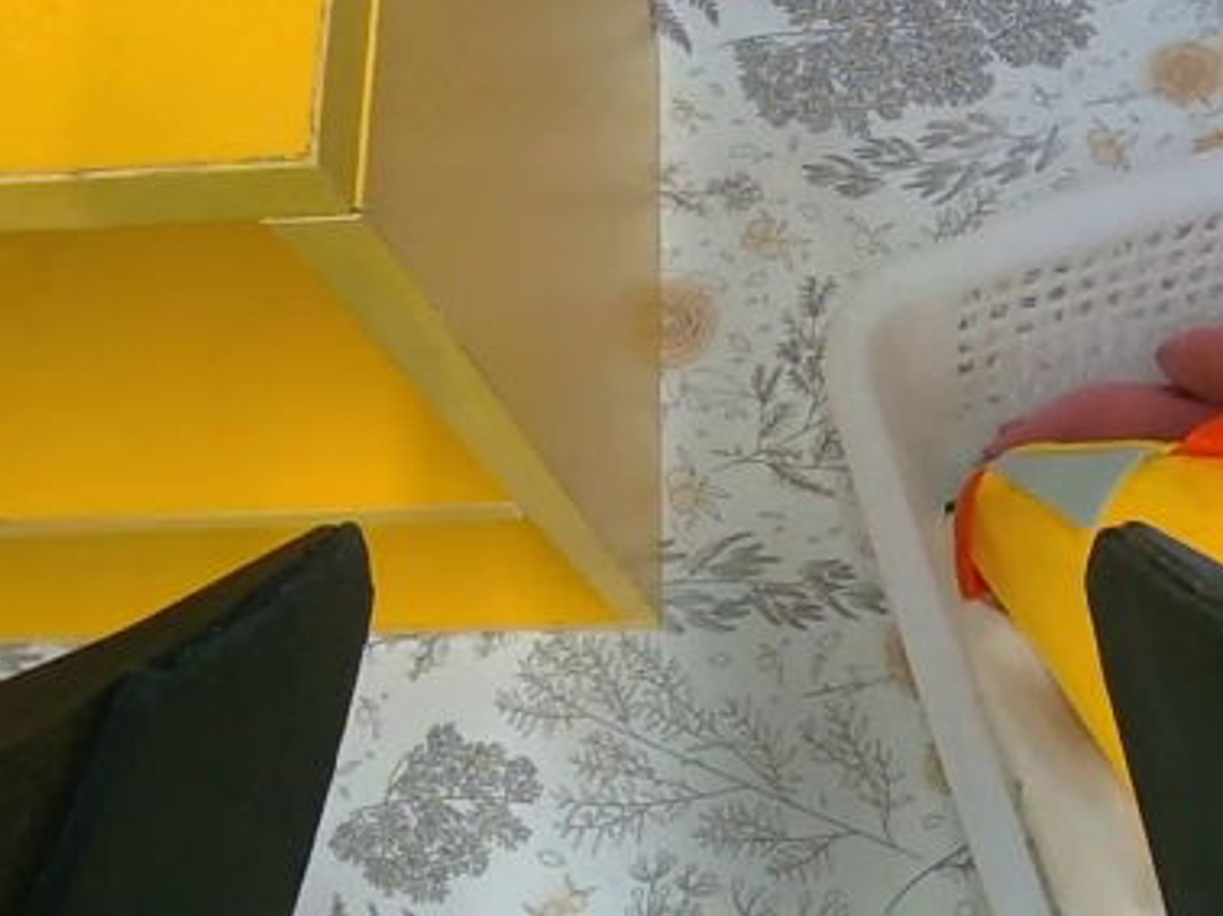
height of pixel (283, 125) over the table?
about 34.8 cm
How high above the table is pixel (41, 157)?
about 34.7 cm
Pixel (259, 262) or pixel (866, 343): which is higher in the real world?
pixel (259, 262)
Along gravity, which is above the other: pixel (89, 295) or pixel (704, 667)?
pixel (89, 295)
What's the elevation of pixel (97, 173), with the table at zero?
about 34.7 cm
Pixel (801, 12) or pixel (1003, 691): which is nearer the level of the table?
pixel (801, 12)
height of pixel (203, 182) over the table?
about 34.5 cm
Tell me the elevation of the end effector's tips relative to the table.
about 31.8 cm
